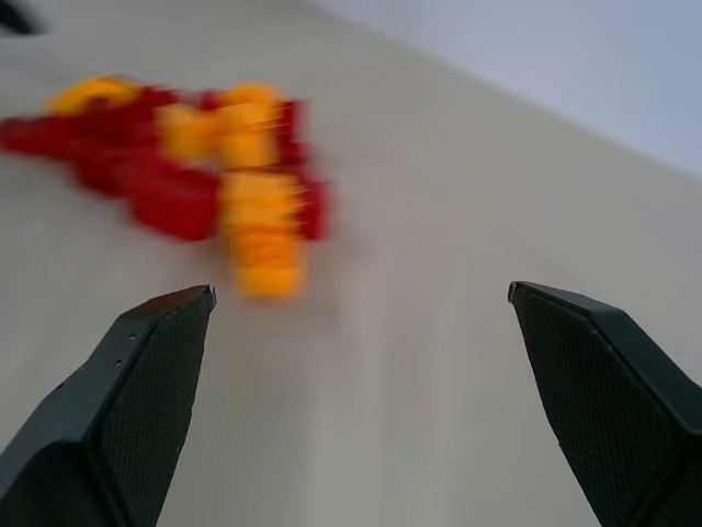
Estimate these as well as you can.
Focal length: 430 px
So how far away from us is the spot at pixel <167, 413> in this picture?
It's roughly 7.5 centimetres from the lens.
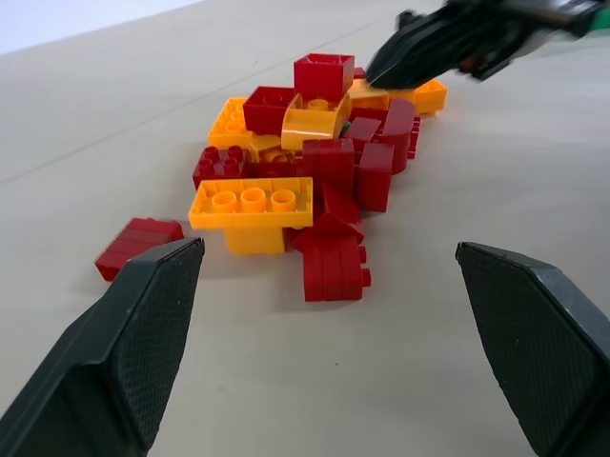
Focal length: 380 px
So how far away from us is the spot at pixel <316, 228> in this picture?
It's roughly 18.7 centimetres from the lens.
